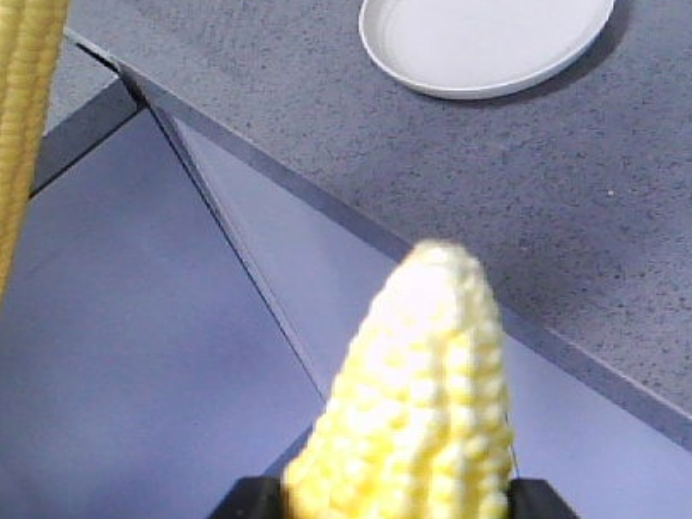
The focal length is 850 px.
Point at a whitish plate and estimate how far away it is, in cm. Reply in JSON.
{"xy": [487, 16], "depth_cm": 66.8}
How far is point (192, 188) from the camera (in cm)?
88.0
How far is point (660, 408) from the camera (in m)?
0.50
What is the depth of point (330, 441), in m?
0.11
